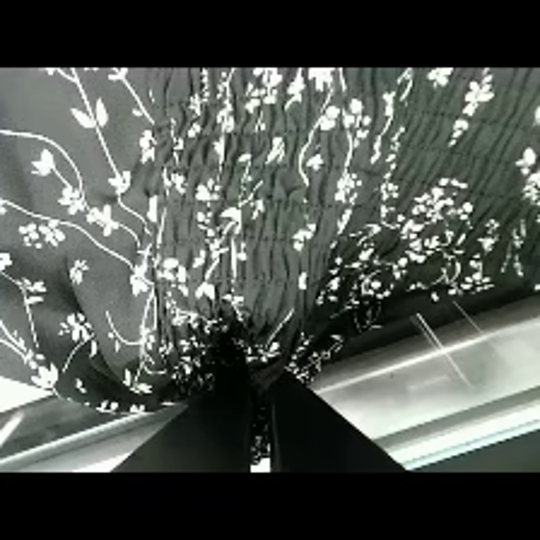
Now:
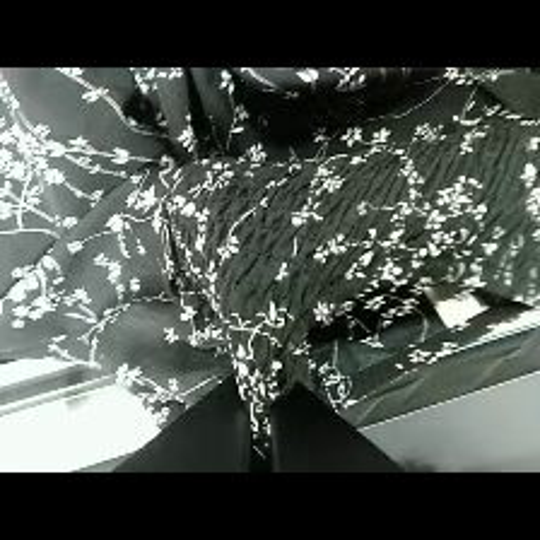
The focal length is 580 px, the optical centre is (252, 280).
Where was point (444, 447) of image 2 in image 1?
out of view
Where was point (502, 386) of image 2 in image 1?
out of view
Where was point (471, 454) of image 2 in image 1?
out of view
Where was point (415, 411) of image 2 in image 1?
out of view
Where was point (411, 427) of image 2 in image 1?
out of view
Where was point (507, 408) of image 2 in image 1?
out of view
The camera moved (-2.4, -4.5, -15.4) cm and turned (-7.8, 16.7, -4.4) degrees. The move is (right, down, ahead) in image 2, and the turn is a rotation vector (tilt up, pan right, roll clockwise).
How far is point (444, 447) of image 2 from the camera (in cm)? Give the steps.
Same point in image 1: out of view, so can't triangulate
Estimated depth ≈ 39.7 cm
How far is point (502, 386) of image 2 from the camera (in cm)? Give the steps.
Same point in image 1: out of view, so can't triangulate
Estimated depth ≈ 38.8 cm
